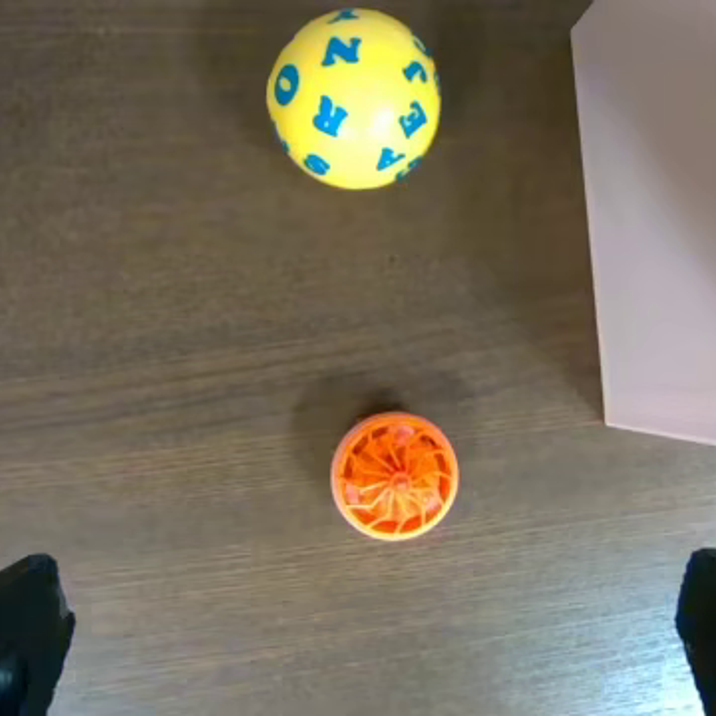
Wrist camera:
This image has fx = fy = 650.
### How far does the hand have to reach forward to get level with the yellow ball? Reply in plain English.
Roughly 173 mm.

### How far are the gripper fingertips from the orange ridged disc? Reply in plain English.
The orange ridged disc is 163 mm away.

### For alignment with the yellow ball, how should the TCP move sideways and vertically in the tool frame? Reply in plain English.
The move is 9 mm left and 60 mm up.

